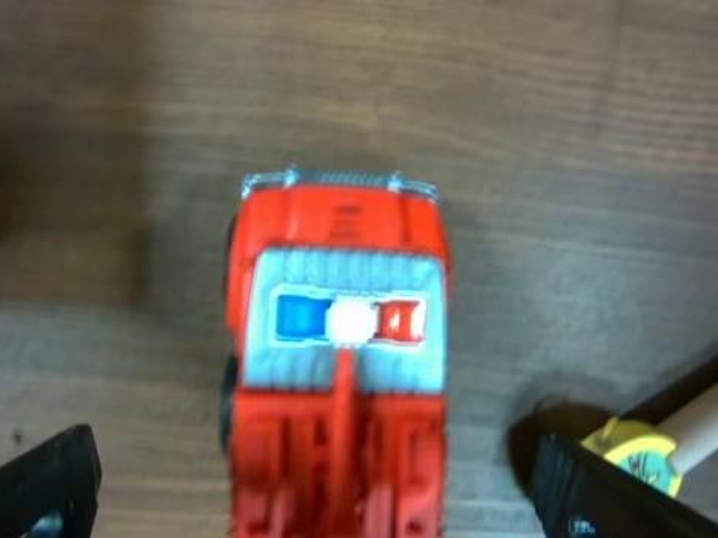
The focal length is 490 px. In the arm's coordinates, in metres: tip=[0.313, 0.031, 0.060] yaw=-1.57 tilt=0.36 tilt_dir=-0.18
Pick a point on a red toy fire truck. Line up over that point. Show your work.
Red toy fire truck: pixel (337, 380)
Where the gripper would land: (323, 450)
Offset right in the picture ≈ 0.003 m
Offset up in the picture ≈ 0.013 m
Picture right, in the arm's axes = (cos(yaw), sin(yaw)) = (cos(-1.57), sin(-1.57)) = (0.001, -1.000)
Picture up, in the arm's axes = (-sin(yaw), cos(yaw)) = (1.000, 0.001)
Move = offset right * picture right + offset up * picture up = 0.003 * (0.001, -1.000) + 0.013 * (1.000, 0.001) = (0.013, -0.003) m
New position = tip + move = (0.313, 0.031) + (0.013, -0.003) = (0.326, 0.028) m
Length of the move = sqrt(0.013^2 + (-0.003)^2) = 0.013 m
Lined up already (within 0.02 m)? 0.013 < 0.02, so yes
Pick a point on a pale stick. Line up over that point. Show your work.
Pale stick: pixel (700, 423)
Where the gripper would land: (323, 450)
Offset right in the picture ≈ 0.128 m
Offset up in the picture ≈ -0.020 m, ignoring height (the point only appears above the landing spot because of the viewpoint)
Picture right, in the arm's axes = (cos(yaw), sin(yaw)) = (cos(-1.57), sin(-1.57)) = (0.001, -1.000)
Picture up, in the arm's axes = (-sin(yaw), cos(yaw)) = (1.000, 0.001)
Move = offset right * picture right + offset up * picture up = 0.128 * (0.001, -1.000) + (-0.020) * (1.000, 0.001) = (-0.020, -0.128) m
New position = tip + move = (0.313, 0.031) + (-0.020, -0.128) = (0.293, -0.097) m
Length of the move = sqrt((-0.020)^2 + (-0.128)^2) = 0.130 m
Lined up already (within 0.02 m)? 0.130 >= 0.02, so no
